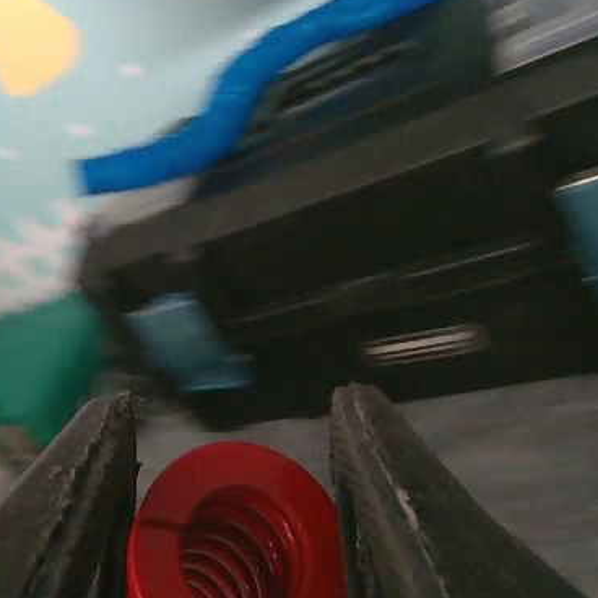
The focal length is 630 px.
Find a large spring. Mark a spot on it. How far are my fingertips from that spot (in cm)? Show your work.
Where the fingertips would meet: at (219, 426), depth ≈ 9.6 cm
Large spring: at (233, 537), depth ≈ 8.8 cm
Forward = object depth − fingertip depth = 8.8 − 9.6 = -0.8 cm
Right of the fingertips ≈ 0.2 cm
Down from the fingertips ≈ 1.3 cm
Total distance = √(forward² + right² + down²) = √((-0.8)² + 0.2² + 1.3²) = 1.5 cm
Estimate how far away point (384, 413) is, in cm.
8.1
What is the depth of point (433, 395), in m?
0.39
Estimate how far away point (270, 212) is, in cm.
32.9
